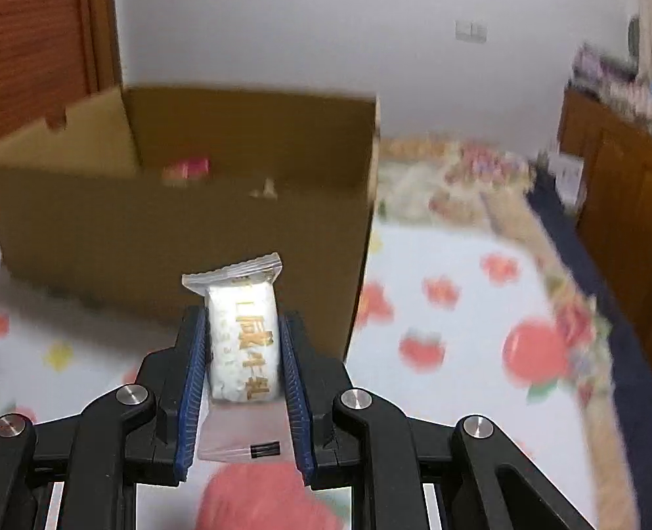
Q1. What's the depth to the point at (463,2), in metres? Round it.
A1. 1.60 metres

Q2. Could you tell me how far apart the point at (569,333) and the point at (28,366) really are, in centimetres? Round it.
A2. 80 centimetres

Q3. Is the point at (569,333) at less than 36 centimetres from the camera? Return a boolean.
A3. false

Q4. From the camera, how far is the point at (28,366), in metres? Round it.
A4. 0.22 metres

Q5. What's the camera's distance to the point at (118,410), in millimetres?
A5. 68 millimetres

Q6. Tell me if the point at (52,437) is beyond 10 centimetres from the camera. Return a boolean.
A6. false

